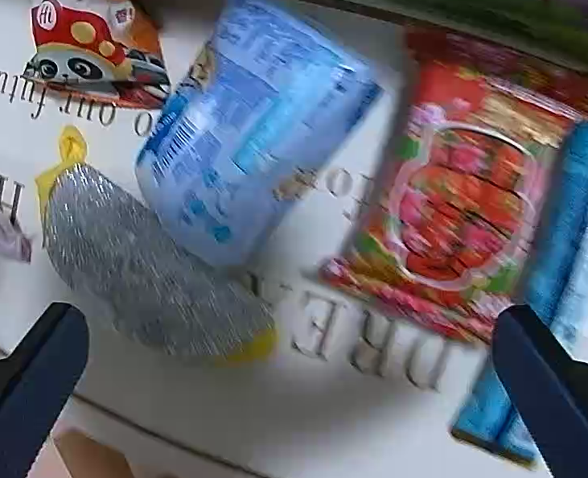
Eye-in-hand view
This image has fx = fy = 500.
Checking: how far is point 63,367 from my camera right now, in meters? 0.092m, roughly.
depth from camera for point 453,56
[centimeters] Depth: 14.5cm.
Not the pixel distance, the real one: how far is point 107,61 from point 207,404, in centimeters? Around 14.4cm.
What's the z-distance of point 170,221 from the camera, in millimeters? I'd estimate 163mm.
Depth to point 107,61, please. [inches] 6.7in from the camera.
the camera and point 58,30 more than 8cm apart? yes
